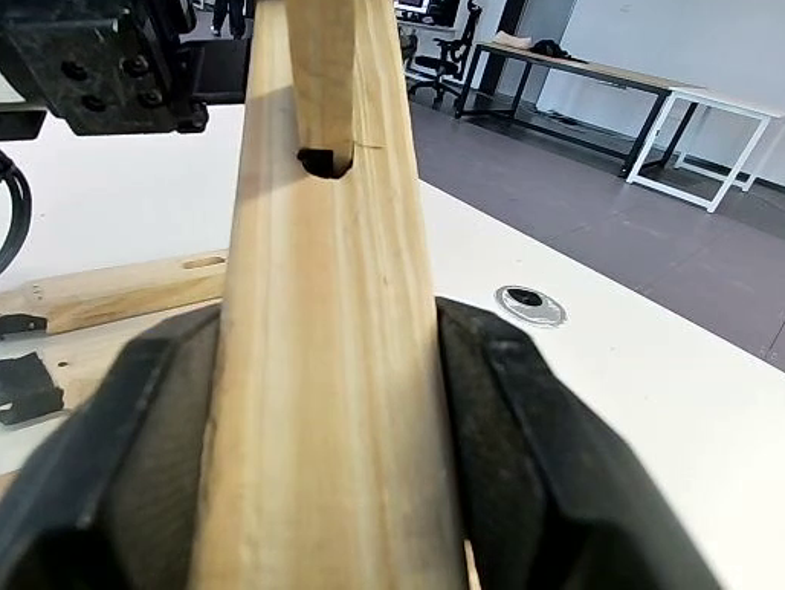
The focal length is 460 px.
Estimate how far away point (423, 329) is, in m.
0.086
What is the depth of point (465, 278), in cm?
41.6
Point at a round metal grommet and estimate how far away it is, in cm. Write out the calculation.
Location: (529, 306)
Edges: (494, 294), (565, 318)
Span in pixels = sqrt((565 - 494)^2 + (318 - 294)^2) = 75 px
Actual span ≈ 6.0 cm
Depth = focal length * actual span / span in pixels = 460 * 6.0 / 75 = 36.8 cm
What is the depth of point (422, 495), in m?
0.072
